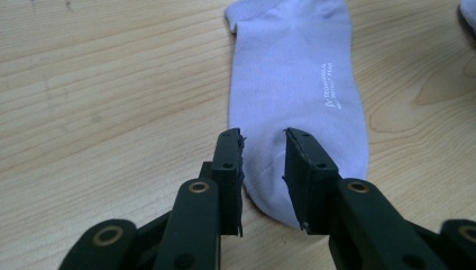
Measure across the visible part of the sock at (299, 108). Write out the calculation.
Real size ≈ 8.3 cm
Opposite edges: (229, 119), (360, 100)
Size in the image = √((360 - 229)² + (119 - 100)²) = 132 px
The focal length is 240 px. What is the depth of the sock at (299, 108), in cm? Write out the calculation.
Depth = focal length × real size / size in the image = 240 × 8.3 / 132 = 15.1 cm
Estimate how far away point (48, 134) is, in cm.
12.6
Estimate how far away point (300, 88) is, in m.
0.147
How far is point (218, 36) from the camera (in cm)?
17.1
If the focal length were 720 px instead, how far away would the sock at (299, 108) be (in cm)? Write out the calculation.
Depth = focal length × real size / size in the image = 720 × 8.3 / 132 = 45.3 cm
